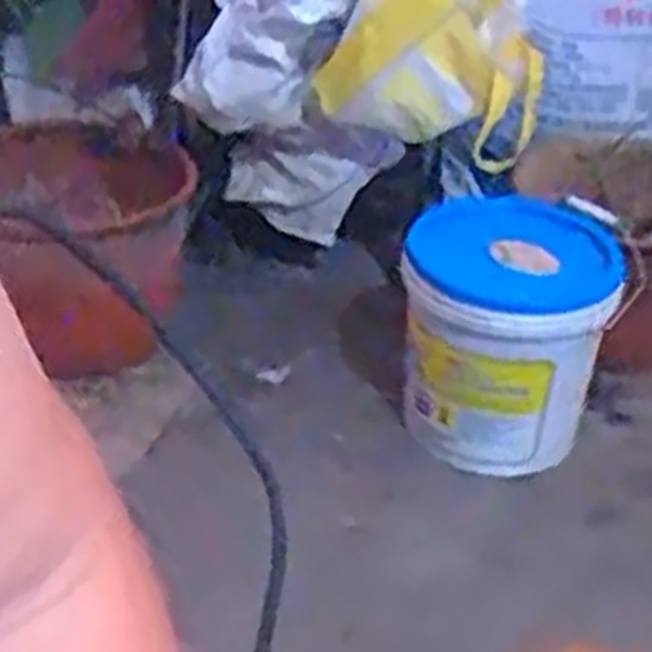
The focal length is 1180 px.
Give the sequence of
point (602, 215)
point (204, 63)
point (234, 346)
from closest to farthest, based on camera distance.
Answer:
point (602, 215)
point (204, 63)
point (234, 346)

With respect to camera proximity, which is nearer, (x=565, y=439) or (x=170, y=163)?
(x=565, y=439)

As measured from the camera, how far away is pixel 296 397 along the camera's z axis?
1.584m

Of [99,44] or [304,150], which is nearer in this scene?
[304,150]

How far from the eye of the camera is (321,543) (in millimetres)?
1572

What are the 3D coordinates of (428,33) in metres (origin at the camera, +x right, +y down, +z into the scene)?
(0.116, -0.331, 1.345)

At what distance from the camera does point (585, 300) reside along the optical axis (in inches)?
49.55

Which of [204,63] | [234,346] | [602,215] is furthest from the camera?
[234,346]

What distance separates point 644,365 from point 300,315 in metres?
0.448

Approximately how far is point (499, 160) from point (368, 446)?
0.412m

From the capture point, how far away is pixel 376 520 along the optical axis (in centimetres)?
154.2

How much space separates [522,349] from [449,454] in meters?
0.217

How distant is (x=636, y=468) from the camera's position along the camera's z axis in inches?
55.84

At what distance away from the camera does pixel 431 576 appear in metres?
1.501

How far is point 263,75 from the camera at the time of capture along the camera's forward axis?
1420 mm

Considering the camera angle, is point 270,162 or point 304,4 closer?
point 304,4

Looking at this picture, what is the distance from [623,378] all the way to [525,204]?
0.251 metres

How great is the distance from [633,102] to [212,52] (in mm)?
540

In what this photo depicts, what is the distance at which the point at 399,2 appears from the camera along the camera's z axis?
1.366 meters

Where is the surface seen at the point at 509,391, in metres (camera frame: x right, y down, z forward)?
(0.187, 0.067, 1.208)

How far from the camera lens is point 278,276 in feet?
5.139

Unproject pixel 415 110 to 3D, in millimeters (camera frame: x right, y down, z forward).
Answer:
(105, -252, 1392)

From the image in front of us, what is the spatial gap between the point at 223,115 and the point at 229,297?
0.846ft
